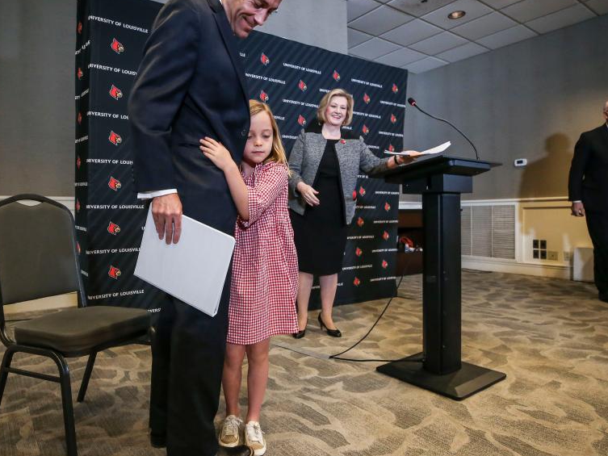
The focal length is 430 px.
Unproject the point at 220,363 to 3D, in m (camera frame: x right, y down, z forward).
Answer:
(-0.23, 0.37, 1.19)

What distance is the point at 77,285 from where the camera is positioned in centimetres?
158

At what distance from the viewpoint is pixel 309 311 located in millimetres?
3475

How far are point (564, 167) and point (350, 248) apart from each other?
10.3 ft

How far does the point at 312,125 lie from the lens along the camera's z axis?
2.82m

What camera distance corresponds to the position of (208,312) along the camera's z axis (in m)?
1.09

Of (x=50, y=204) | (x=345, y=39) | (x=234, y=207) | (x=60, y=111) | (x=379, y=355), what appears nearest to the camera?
(x=234, y=207)

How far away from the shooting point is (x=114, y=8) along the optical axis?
2.63m

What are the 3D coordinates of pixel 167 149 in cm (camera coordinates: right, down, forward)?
(-34, -20, 105)

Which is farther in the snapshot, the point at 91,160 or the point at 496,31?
the point at 496,31

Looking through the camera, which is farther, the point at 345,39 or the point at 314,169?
the point at 345,39

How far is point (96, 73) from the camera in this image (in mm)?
2587

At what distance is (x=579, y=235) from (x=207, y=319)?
5148 mm

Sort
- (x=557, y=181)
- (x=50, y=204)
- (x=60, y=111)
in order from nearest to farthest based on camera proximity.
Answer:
(x=50, y=204) → (x=60, y=111) → (x=557, y=181)

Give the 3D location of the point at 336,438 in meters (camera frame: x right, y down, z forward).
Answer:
(0.11, 0.71, 1.50)

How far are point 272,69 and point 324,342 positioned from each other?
2.11m

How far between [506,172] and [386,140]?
2521 mm

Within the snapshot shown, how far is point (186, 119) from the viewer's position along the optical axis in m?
1.13

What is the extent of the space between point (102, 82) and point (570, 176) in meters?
3.97

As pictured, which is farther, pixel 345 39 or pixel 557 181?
pixel 557 181

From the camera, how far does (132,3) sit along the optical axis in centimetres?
271

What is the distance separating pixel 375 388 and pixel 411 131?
5582 mm

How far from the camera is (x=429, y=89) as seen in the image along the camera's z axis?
664cm
